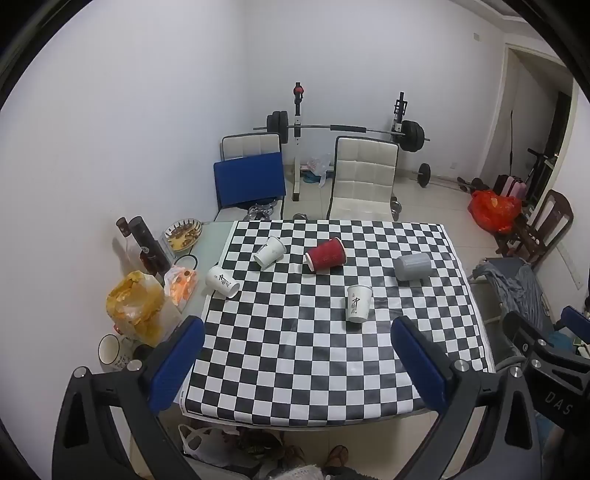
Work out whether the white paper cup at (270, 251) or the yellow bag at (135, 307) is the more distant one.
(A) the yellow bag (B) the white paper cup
B
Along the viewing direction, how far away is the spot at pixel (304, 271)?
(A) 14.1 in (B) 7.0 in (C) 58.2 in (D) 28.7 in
D
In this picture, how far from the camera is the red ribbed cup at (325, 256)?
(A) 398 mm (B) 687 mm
B
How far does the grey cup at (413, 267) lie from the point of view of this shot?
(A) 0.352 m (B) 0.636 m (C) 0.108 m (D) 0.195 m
B
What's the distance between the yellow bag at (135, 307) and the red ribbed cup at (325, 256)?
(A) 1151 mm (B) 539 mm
B
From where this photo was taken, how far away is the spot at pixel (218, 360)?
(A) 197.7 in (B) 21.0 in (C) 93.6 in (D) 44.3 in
B
